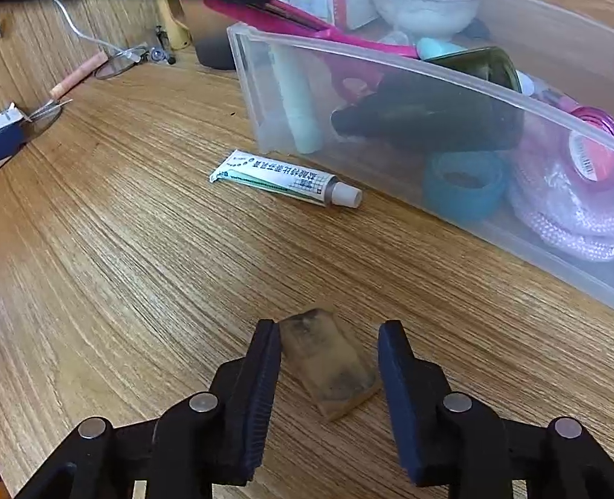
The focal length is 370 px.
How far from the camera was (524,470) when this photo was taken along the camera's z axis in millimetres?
61

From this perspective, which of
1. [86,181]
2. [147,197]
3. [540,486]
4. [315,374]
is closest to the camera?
[540,486]

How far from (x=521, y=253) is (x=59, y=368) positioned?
21.6cm

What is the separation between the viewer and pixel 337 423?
0.389ft

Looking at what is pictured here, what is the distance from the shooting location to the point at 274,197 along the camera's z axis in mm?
188

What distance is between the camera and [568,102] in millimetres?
137

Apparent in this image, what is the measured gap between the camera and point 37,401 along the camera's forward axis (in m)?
0.131

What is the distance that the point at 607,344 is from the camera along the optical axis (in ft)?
0.375

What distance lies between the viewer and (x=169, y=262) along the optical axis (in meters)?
0.171

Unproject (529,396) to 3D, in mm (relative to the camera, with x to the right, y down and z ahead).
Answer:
(80, 54, 111)

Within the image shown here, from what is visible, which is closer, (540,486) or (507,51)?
(540,486)

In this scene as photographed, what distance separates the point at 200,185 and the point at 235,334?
9.5 cm

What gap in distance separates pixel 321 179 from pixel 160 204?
0.093m

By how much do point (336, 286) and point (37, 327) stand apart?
0.512 ft

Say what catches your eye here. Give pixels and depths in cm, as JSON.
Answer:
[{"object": "white ointment tube", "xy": [285, 181], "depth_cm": 17.9}]

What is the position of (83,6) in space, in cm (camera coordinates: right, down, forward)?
(-26.5, -27.7, 30.6)

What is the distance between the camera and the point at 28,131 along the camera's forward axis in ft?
0.957

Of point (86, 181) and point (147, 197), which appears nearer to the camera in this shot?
point (147, 197)
